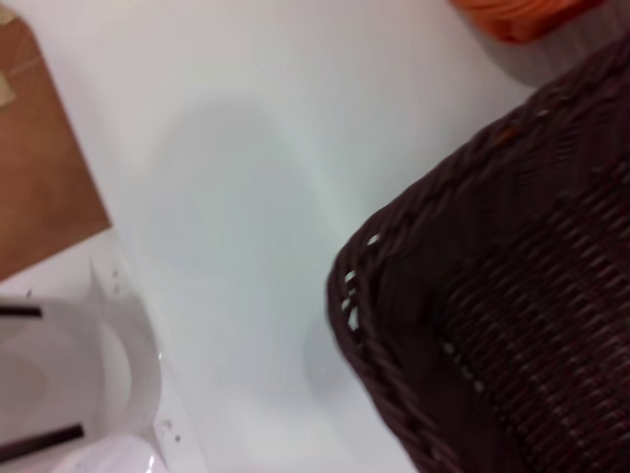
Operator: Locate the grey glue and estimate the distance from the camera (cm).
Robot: This photo doesn't show any grey glue.
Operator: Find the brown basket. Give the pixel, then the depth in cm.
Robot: (492, 326), 30 centimeters
